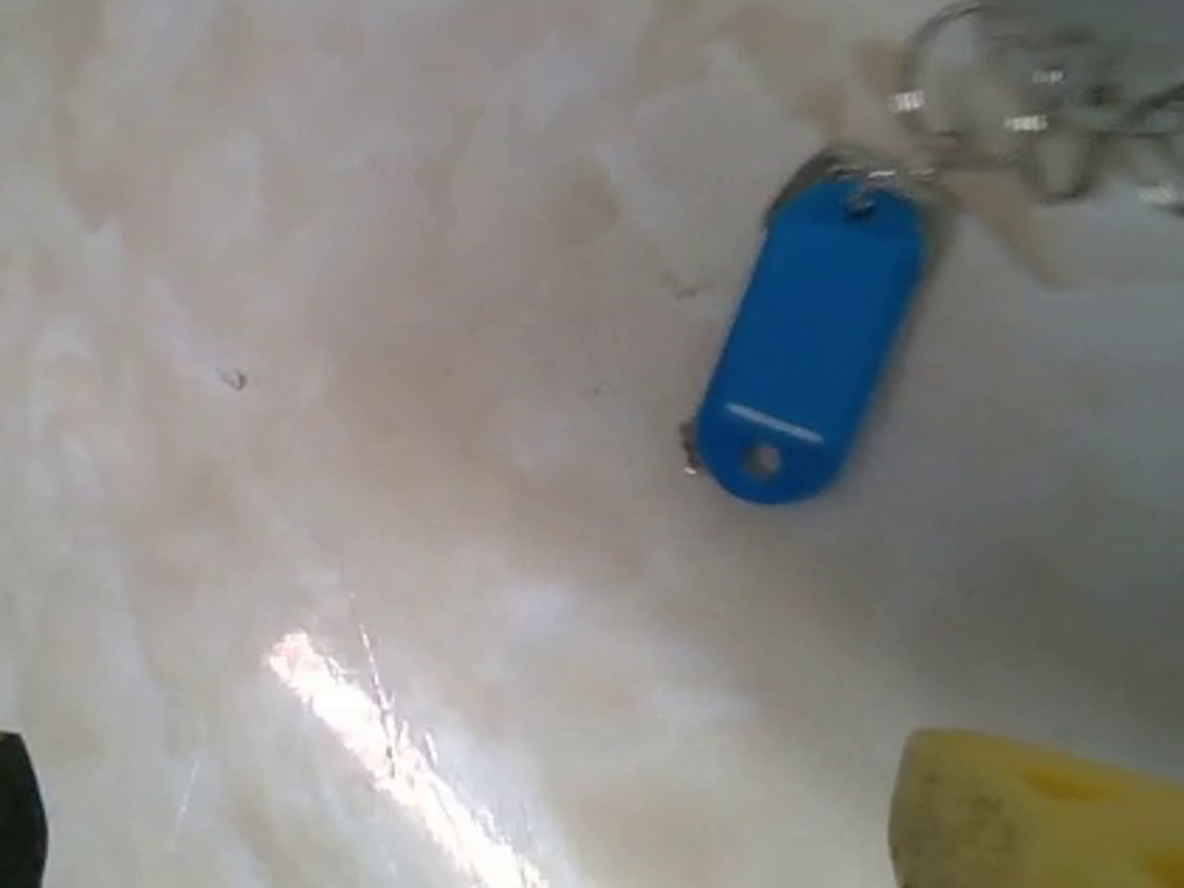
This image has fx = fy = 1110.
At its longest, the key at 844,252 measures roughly 4.9 centimetres.
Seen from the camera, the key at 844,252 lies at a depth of 15.5 centimetres.
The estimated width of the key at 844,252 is 2.2 centimetres.
